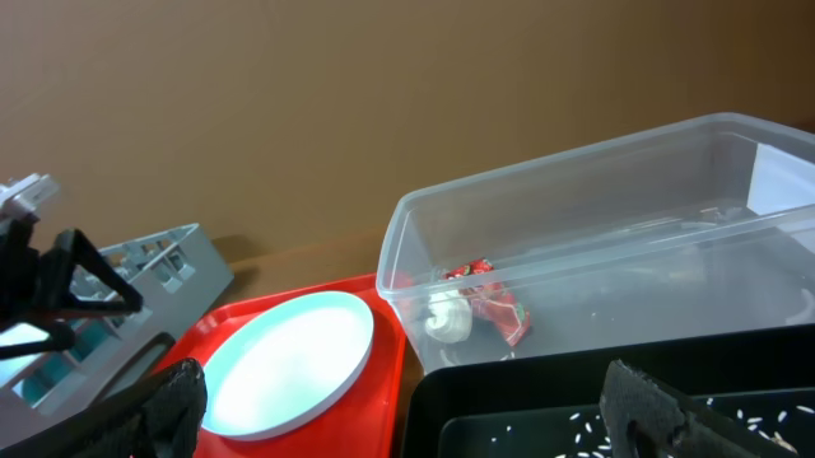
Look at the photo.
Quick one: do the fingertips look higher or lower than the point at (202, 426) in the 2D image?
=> higher
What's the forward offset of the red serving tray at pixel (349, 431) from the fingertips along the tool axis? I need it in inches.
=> 5.9
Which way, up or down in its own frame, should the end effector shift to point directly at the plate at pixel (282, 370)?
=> down
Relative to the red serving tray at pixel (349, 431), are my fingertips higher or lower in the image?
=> higher
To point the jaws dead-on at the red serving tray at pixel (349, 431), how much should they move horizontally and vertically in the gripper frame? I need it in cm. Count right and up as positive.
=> -4.3, -20.3
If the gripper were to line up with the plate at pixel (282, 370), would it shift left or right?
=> left
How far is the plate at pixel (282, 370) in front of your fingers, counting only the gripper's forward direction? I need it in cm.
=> 23.8
